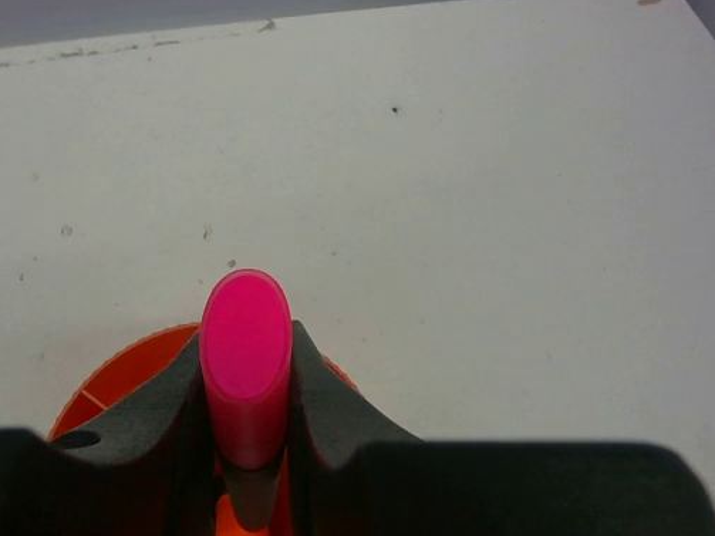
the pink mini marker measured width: 1.4 centimeters
